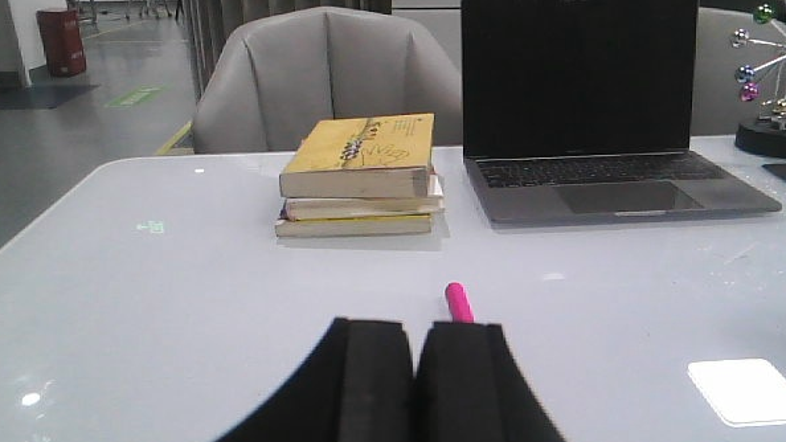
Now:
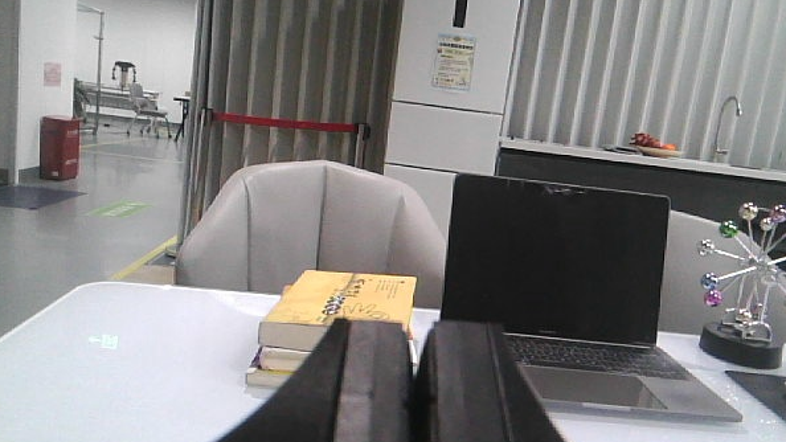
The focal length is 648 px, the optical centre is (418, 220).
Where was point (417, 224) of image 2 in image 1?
[429, 59]
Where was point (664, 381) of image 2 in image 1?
[700, 182]
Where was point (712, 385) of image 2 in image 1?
[750, 181]
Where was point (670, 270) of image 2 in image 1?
[702, 73]
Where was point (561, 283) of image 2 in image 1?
[586, 99]
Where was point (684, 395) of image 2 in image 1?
[721, 193]
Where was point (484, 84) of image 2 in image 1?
out of view
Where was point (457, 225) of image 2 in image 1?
[469, 51]
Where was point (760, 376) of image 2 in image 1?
out of view
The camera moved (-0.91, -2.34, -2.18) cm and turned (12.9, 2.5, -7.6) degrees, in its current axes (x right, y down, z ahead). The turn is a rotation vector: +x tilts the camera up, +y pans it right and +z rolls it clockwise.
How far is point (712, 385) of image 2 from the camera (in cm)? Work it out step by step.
Match in image 1: (750, 181)
Lens distortion: small
Corrected for the turn = (750, 181) rotated by (-12.9, -2.5, 7.6) degrees = (714, 370)
Parallax in y = 370 - 385 = -15 px
Pixels from centre = 370 - 220 = 150 px
Depth = (focal length * move down - pixels from centre * move ahead) / parallax = (648 * (-2.34) - 150 * (-2.18)) / (-15) = (-1516.32 - (-327)) / (-15) = -1189.32 / (-15) = 79.3 cm
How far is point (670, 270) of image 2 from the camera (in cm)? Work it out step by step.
Match in image 1: (702, 73)
Lens distortion: small
Corrected for the turn = (702, 73) rotated by (-12.9, -2.5, 7.6) degrees = (671, 258)
Parallax in y = 258 - 270 = -12 px
Pixels from centre = 258 - 220 = 38 px
Depth = (focal length * move down - pixels from centre * move ahead) / parallax = (648 * (-2.34) - 38 * (-2.18)) / (-12) = (-1516.32 - (-82.84)) / (-12) = -1433.48 / (-12) = 119.5 cm
